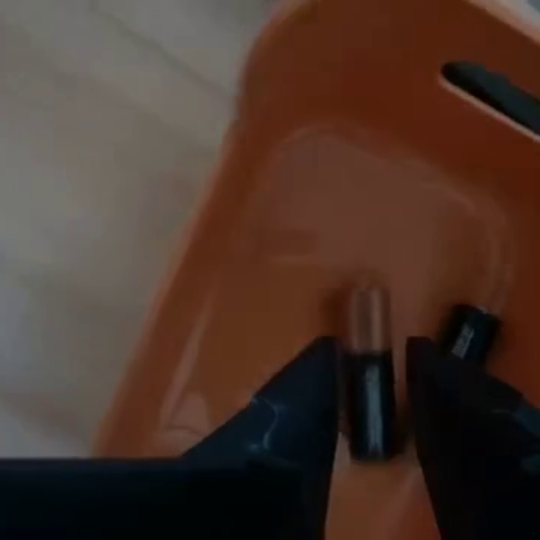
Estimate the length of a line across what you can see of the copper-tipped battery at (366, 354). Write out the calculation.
True size ~ 4.8 cm
Edges: (362, 287), (373, 459)
Apparent size = sqrt((373 - 362)**2 + (459 - 287)**2) = 172 px
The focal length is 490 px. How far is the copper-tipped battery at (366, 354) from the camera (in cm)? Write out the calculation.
Depth = focal length * true size / apparent size = 490 * 4.8 / 172 = 13.7 cm
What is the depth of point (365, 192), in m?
0.14
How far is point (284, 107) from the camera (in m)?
0.12
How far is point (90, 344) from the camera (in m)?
0.13
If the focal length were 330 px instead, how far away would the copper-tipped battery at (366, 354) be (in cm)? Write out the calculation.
Depth = focal length * true size / apparent size = 330 * 4.8 / 172 = 9.2 cm
